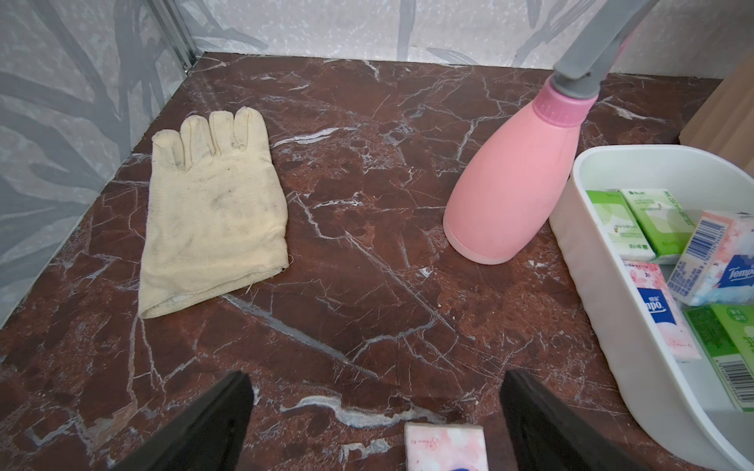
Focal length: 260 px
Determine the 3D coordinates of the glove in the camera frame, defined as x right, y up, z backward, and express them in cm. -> (-15.8, -1.4, -26.2)
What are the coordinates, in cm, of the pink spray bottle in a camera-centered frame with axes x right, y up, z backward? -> (9.8, 3.4, -19.1)
